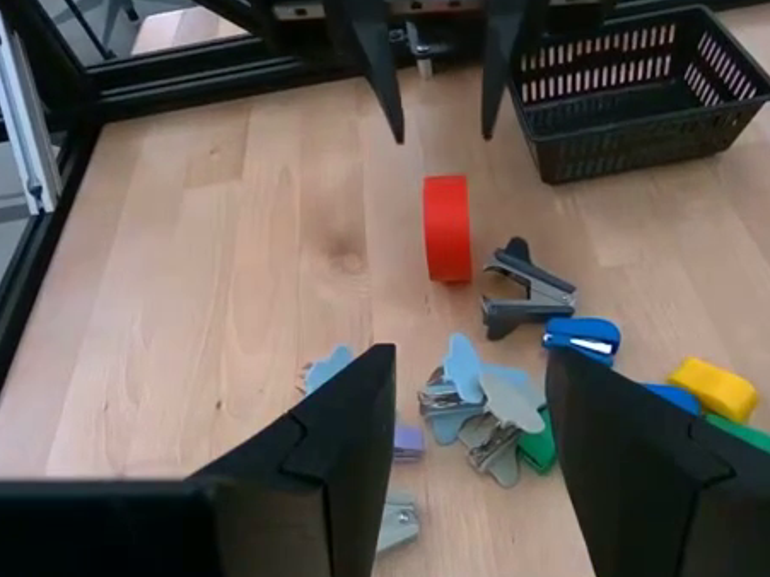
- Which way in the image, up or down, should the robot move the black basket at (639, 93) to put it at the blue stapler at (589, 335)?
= down
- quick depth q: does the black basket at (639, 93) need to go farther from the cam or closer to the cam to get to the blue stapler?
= closer
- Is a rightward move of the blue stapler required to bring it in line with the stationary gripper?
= No.
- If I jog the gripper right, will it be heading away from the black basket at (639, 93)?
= No.
